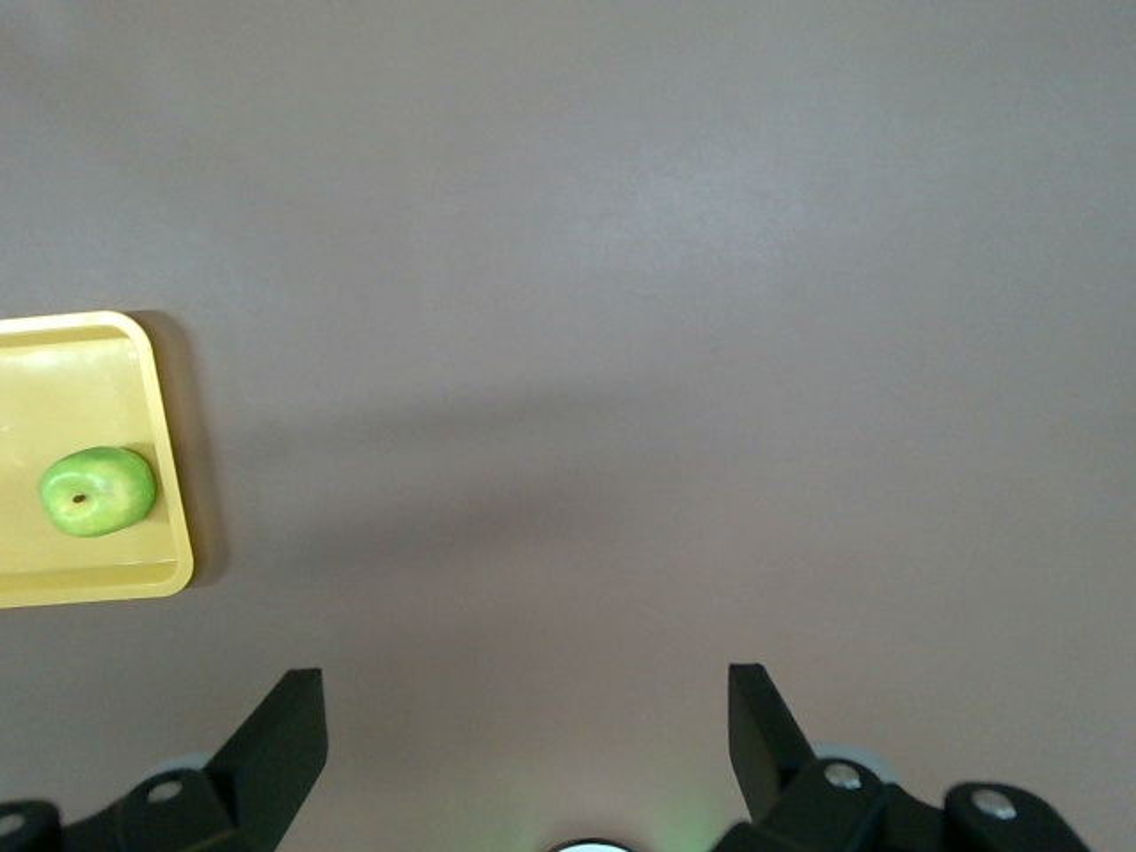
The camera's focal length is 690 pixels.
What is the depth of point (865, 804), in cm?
9.7
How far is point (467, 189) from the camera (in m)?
0.579
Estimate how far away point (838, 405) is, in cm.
60.3
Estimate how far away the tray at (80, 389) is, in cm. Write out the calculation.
Real size ≈ 25.8 cm
Opposite edges: (77, 314), (97, 598)
Apparent size = √((97 − 77)² + (598 − 314)²) = 285 px
Depth = focal length × real size / apparent size = 690 × 25.8 / 285 = 62.5 cm
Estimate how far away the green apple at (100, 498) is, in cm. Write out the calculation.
Real size ≈ 7.5 cm
Opposite edges: (84, 449), (111, 532)
Apparent size = √((111 − 84)² + (532 − 449)²) = 87 px
Depth = focal length × real size / apparent size = 690 × 7.5 / 87 = 59.5 cm
